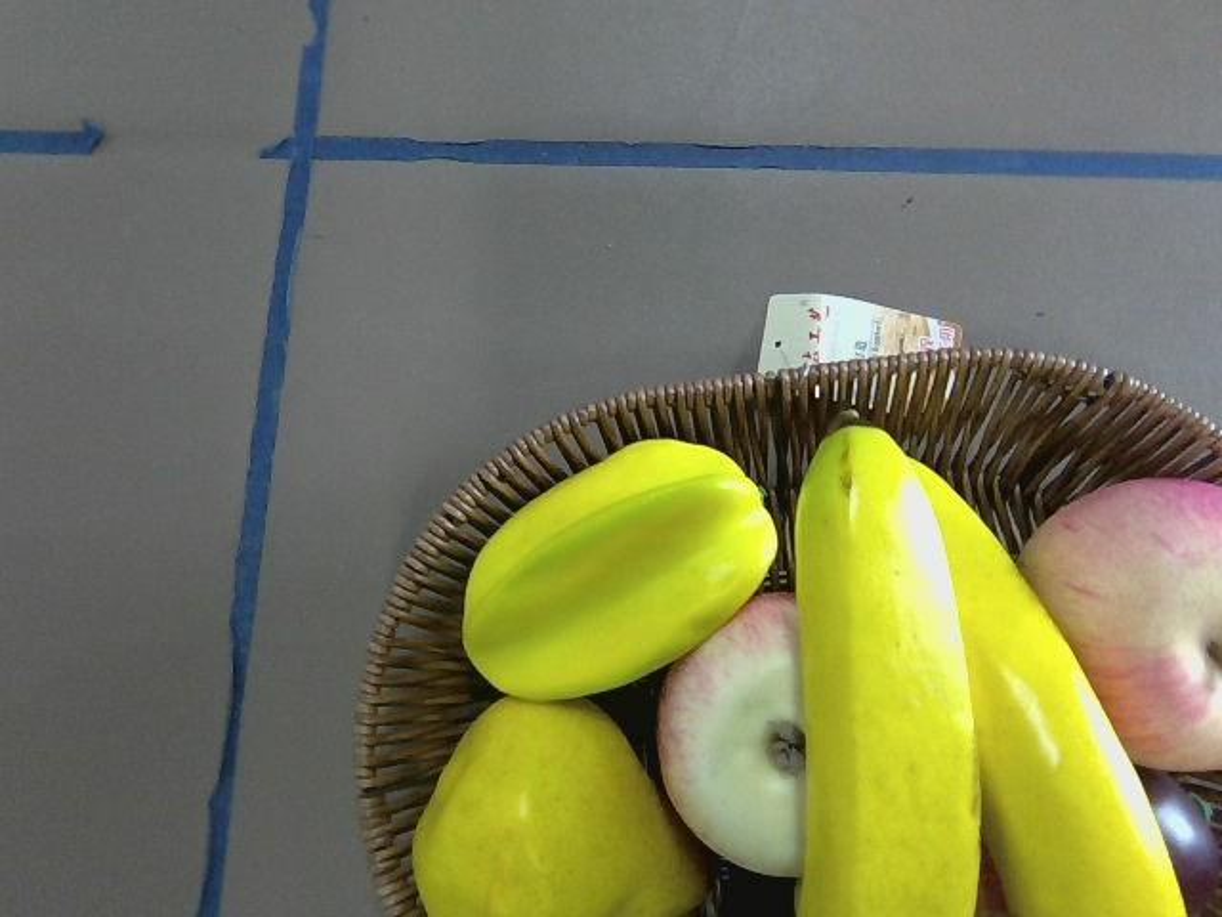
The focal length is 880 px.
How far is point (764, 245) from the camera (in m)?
0.341
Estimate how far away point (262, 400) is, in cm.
34.6
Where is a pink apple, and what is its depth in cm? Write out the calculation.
Position in the image: (732, 740)
Endpoints: (724, 625), (738, 865)
Apparent size = √((738 − 724)² + (865 − 625)²) = 240 px
Physical size ≈ 6.6 cm
Depth = focal length × physical size ÷ apparent size = 880 × 6.6 ÷ 240 = 24.2 cm
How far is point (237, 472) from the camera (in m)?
0.342
